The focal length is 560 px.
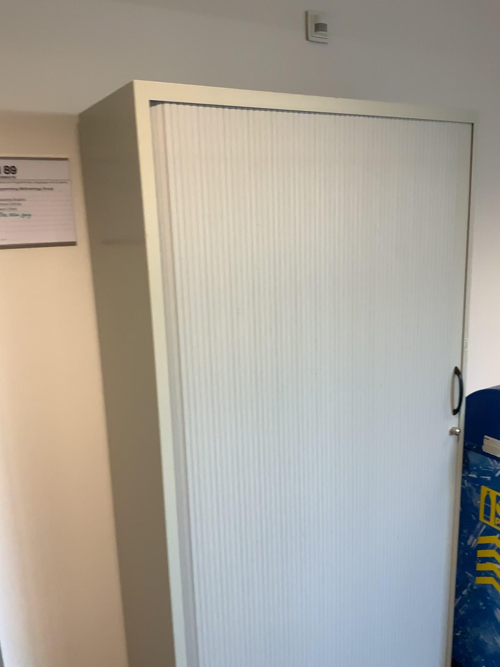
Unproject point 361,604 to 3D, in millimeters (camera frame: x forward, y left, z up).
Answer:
(1646, -334, -822)

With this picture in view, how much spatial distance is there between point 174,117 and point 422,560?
4.93 feet

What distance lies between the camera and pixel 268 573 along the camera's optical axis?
145 cm

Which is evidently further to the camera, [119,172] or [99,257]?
[99,257]

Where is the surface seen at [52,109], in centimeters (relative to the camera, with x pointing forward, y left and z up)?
(139, 49, 54)

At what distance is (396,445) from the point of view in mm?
1620

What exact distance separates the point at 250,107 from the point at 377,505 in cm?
114

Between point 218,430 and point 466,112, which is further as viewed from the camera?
point 466,112

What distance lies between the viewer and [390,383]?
1.56m

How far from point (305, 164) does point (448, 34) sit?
3.93ft

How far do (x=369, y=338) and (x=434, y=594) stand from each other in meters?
0.96

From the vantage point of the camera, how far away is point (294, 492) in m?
1.45

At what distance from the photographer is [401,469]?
1.65 meters

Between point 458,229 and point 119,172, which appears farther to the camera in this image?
point 458,229

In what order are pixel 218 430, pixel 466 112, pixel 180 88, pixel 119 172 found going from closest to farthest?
pixel 180 88
pixel 119 172
pixel 218 430
pixel 466 112

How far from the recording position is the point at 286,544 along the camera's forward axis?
4.80 ft

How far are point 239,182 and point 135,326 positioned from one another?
15.5 inches

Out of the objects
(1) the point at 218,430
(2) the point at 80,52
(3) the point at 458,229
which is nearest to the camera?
(1) the point at 218,430

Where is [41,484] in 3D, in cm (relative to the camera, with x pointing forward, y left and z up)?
(151, 56, -43)

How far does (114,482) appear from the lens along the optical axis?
1563 mm

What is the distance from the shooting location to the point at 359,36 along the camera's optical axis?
6.06 feet

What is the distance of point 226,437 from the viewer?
4.31ft

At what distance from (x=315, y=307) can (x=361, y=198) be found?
30 cm
